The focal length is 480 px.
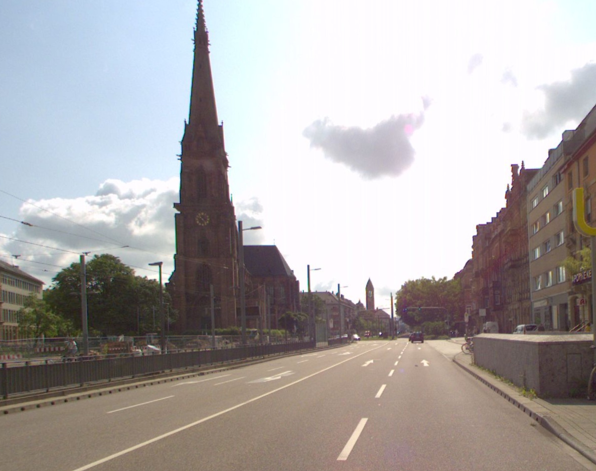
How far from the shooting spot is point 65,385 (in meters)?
15.8

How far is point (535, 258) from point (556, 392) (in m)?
46.8

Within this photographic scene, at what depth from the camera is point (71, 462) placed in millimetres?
6398

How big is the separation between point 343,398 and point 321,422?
335 cm

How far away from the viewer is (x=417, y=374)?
1727 cm

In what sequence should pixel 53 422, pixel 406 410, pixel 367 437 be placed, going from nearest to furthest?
pixel 367 437 → pixel 406 410 → pixel 53 422

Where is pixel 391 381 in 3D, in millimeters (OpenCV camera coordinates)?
(3040, 4583, 14842)

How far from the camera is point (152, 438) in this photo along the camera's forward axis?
24.8 feet

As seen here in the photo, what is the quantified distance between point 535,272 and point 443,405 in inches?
1814

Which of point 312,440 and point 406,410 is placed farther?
point 406,410

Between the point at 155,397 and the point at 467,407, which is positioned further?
the point at 155,397

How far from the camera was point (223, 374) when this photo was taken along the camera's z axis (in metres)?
22.5

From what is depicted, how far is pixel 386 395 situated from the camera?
451 inches

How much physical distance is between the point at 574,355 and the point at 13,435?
35.5 ft

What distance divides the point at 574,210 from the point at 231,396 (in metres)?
9.50

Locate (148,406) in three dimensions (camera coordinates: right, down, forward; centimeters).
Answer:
(-350, 410, 1212)

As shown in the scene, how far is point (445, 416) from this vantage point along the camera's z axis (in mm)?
8137

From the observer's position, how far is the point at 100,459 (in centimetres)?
646

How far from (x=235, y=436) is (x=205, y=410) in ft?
11.0

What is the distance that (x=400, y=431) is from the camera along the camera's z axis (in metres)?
7.08

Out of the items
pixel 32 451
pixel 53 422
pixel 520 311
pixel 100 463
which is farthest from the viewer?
pixel 520 311

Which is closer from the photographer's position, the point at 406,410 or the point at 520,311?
the point at 406,410

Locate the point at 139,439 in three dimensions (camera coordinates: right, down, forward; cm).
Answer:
(-234, 305, 753)
